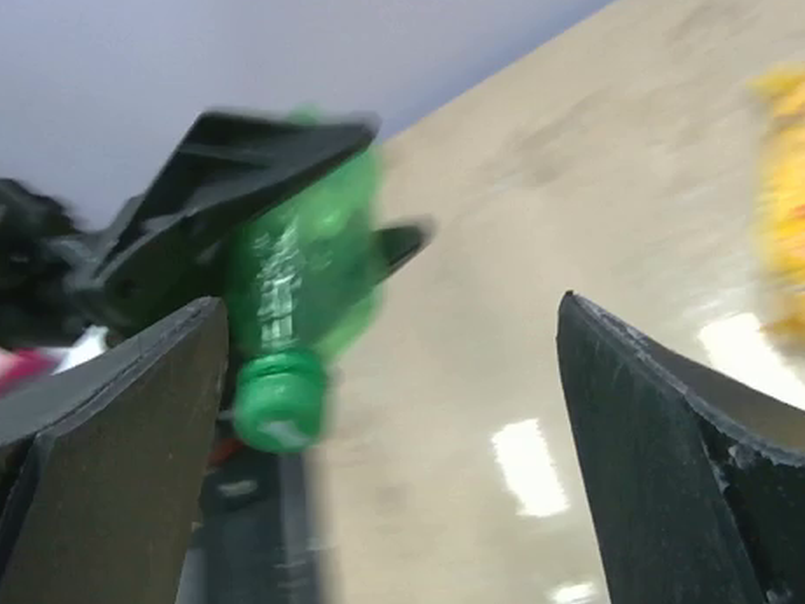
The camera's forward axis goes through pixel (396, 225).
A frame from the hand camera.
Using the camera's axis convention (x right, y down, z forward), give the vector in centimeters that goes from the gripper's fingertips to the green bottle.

[-3.1, -0.2, 10.2]

